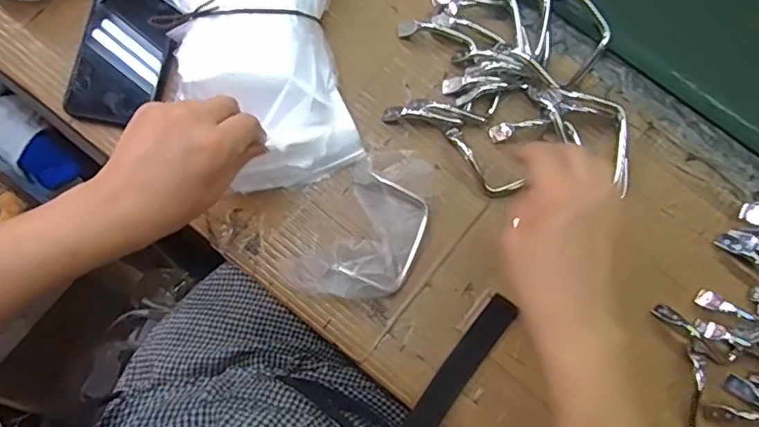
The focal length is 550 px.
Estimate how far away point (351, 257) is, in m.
0.432
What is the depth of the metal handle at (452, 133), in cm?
48.0
